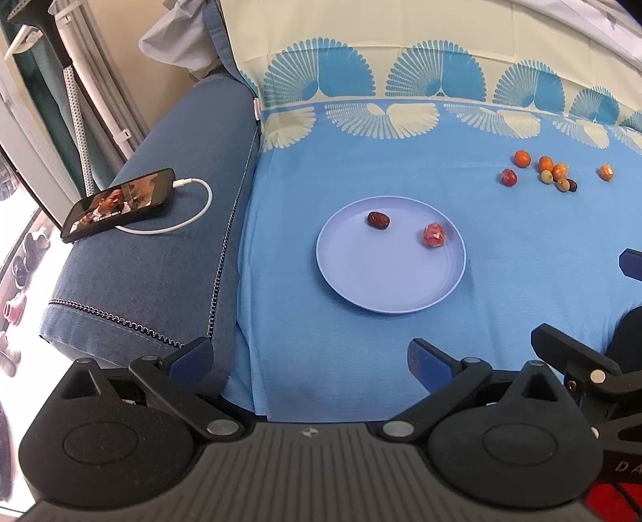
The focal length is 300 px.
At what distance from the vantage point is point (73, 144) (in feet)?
1.90

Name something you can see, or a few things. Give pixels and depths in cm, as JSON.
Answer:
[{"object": "blue sofa armrest", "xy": [161, 281], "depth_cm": 26.8}, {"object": "dark red date", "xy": [378, 220], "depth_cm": 41.3}, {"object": "phone", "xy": [120, 203], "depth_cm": 28.8}, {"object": "wrapped red fruit", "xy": [434, 235], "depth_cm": 36.8}, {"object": "pale blue plate", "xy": [353, 281], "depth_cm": 37.4}]

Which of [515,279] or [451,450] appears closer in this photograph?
[451,450]

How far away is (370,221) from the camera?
420 mm

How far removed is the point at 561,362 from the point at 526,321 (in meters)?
0.26

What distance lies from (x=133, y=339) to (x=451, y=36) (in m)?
0.82

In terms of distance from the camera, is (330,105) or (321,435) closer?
(321,435)

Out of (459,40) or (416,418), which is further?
(459,40)

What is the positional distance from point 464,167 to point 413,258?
0.25 meters

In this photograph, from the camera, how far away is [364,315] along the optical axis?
34.6 centimetres

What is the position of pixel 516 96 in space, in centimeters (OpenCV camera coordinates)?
(54.5, -45.5, 55.9)

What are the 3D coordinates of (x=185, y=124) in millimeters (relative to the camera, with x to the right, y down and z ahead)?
(-219, -247, 439)

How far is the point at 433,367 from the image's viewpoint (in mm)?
109

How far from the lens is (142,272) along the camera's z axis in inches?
10.25

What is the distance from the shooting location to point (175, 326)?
0.867 feet

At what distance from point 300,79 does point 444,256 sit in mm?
511

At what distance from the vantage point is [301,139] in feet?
2.02

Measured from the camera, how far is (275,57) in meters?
0.55
